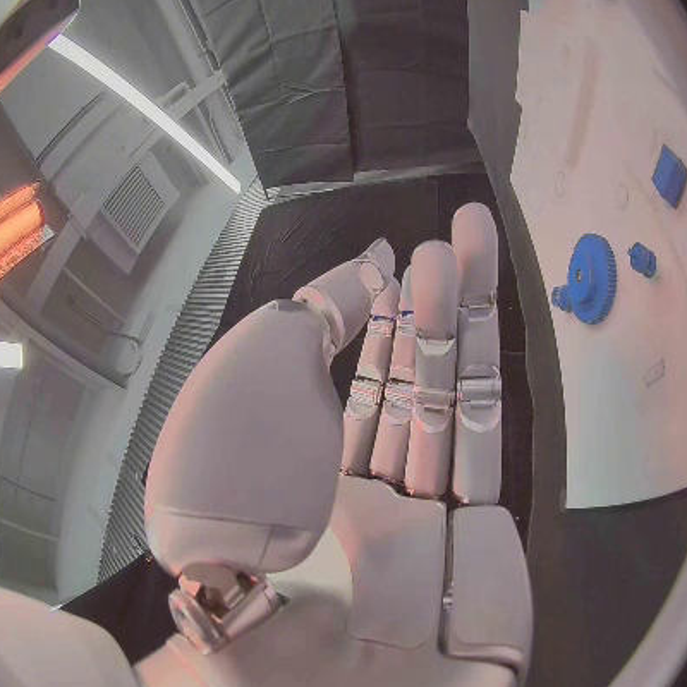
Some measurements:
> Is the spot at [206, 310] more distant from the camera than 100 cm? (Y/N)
Y
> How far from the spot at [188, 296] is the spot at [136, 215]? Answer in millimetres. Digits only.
660
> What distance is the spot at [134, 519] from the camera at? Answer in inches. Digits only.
31.6
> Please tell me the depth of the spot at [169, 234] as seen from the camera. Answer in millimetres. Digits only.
1455
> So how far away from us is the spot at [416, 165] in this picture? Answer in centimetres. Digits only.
97.8
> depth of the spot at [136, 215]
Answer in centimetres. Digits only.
115.1
